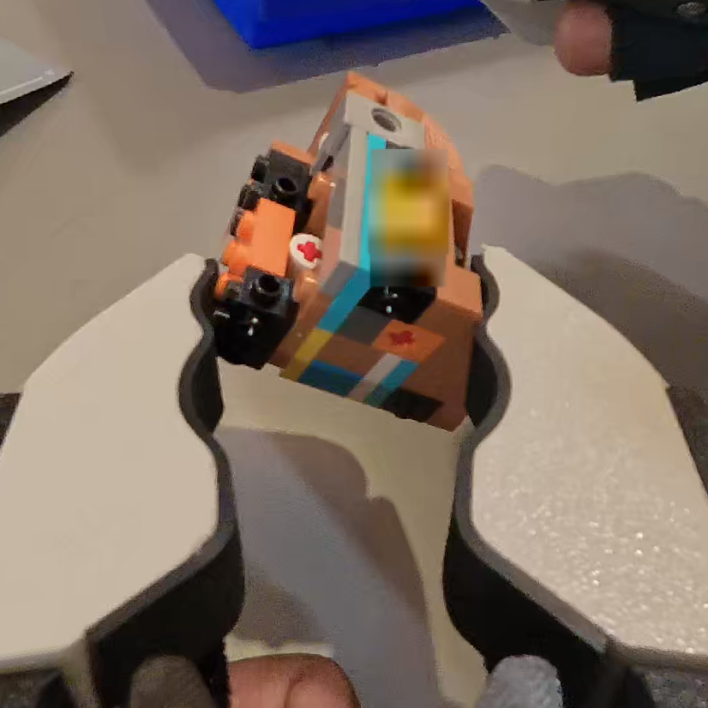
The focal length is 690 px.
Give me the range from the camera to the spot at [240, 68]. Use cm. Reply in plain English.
The estimated depth of the spot at [240, 68] from the camera is 28.9 cm.
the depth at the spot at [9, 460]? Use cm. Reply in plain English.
The camera is separated from the spot at [9, 460] by 8.2 cm.
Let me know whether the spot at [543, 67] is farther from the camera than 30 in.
no
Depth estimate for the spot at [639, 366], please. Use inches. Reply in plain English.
The camera is separated from the spot at [639, 366] by 3.8 in.
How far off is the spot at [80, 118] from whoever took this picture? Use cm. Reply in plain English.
The estimated depth of the spot at [80, 118] from the camera is 25.5 cm.
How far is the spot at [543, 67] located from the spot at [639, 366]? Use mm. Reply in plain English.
In the real scene, the spot at [543, 67] and the spot at [639, 366] are separated by 285 mm, point to point.
